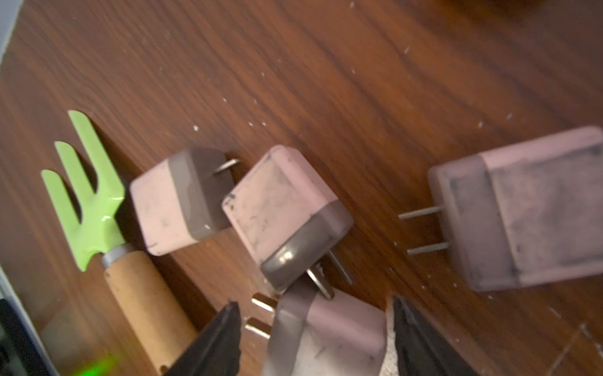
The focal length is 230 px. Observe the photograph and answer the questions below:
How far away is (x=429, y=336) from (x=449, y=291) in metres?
0.039

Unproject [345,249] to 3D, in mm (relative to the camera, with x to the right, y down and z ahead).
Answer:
(21, 27, 113)

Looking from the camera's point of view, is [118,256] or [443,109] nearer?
[443,109]

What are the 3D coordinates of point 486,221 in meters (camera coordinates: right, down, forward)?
(0.058, 0.010, 0.073)

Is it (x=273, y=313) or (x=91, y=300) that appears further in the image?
(x=91, y=300)

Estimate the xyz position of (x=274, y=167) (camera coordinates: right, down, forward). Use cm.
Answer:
(-1.1, -0.8, 9.4)

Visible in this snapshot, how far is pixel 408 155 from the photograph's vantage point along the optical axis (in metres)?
0.102

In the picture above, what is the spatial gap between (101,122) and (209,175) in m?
0.112

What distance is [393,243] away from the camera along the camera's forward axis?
0.347 feet

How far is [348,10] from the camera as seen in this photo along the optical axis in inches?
4.20

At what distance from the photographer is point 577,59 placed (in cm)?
8.2

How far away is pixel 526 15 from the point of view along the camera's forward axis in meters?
0.086

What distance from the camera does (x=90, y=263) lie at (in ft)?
0.566

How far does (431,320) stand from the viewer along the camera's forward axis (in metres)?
0.102

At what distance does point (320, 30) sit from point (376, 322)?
4.82 inches

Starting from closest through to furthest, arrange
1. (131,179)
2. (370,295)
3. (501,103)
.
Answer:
(501,103) → (370,295) → (131,179)

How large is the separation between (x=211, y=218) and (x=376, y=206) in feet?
0.248

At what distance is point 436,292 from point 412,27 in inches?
4.20

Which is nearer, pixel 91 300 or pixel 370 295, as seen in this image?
pixel 370 295

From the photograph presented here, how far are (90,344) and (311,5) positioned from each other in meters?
0.257

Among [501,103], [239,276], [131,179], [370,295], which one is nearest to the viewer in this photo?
[501,103]

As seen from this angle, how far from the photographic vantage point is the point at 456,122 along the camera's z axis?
95 millimetres

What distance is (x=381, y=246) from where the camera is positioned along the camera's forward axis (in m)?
0.107
